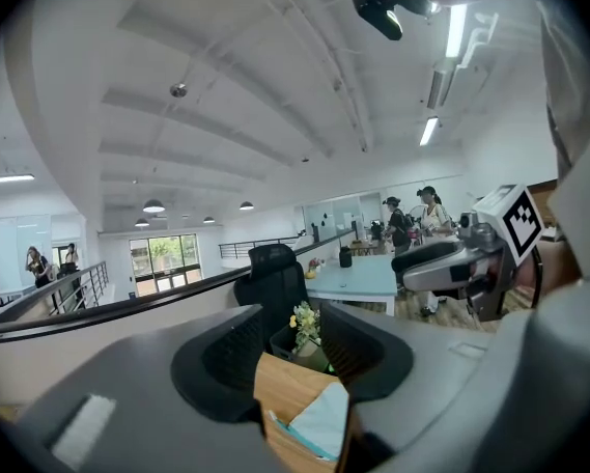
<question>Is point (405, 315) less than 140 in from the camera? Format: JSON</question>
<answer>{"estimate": true}</answer>
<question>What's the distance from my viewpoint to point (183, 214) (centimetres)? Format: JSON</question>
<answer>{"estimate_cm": 561.5}</answer>
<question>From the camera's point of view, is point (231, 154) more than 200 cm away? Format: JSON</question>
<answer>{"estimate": true}</answer>
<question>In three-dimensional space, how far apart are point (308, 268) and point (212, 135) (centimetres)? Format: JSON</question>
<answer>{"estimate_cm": 377.8}</answer>
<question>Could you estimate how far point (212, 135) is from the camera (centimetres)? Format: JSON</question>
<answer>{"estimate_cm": 307.6}</answer>
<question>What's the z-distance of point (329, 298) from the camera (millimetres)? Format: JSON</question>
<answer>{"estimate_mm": 1138}</answer>
